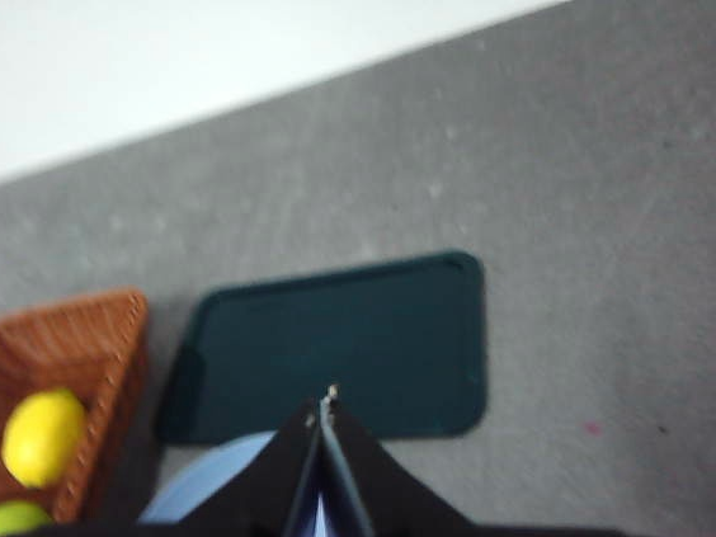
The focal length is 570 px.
If the gripper was sweeping leftward in the camera view to line up with the green fruit at (10, 517) and stopped now, which describes its error, overshot or stopped short? stopped short
Holding the green fruit at (10, 517) still, which way must the gripper be shifted, right or left as the camera sees it, to end up at the green fruit at (10, 517)? left
If you pan a magnifier upward starting at the photo's bottom edge, which of the green fruit at (10, 517) or the lemon at (45, 428) does it pass over first? the green fruit
